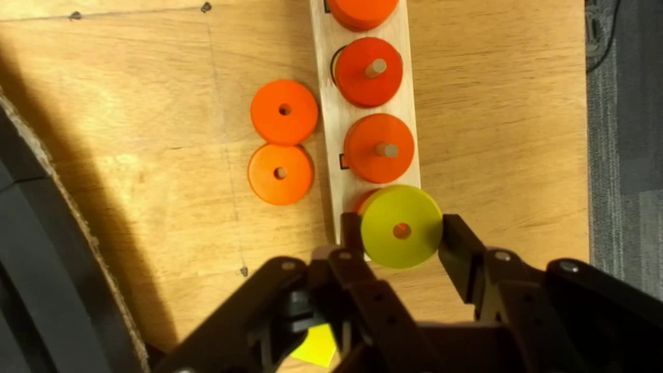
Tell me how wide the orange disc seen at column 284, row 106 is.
3.6 cm.

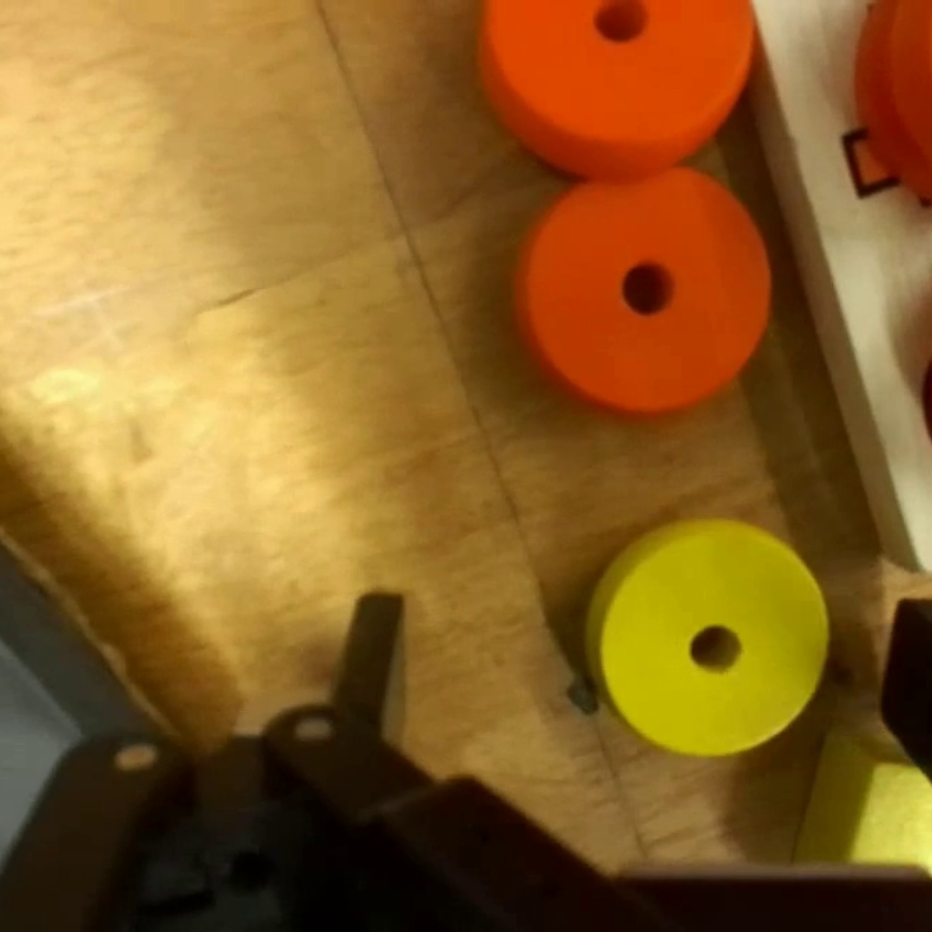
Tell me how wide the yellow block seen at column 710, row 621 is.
3.6 cm.

